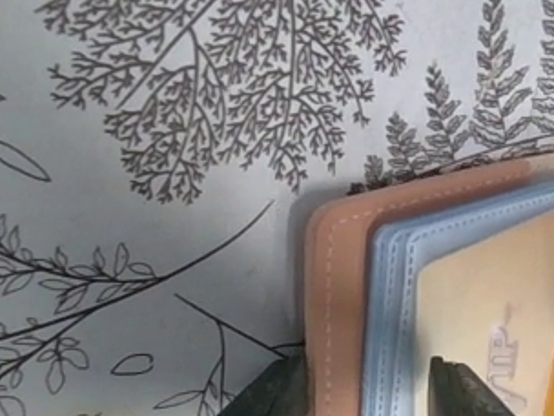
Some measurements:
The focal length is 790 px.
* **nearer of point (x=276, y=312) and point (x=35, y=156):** Point (x=35, y=156)
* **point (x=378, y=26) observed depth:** 13.6 centimeters
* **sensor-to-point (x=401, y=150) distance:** 14.8 centimeters
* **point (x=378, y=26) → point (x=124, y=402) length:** 7.6 centimeters
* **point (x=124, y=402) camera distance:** 13.3 centimeters
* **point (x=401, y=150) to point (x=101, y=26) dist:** 6.0 centimeters
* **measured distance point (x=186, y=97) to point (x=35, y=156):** 2.3 centimeters
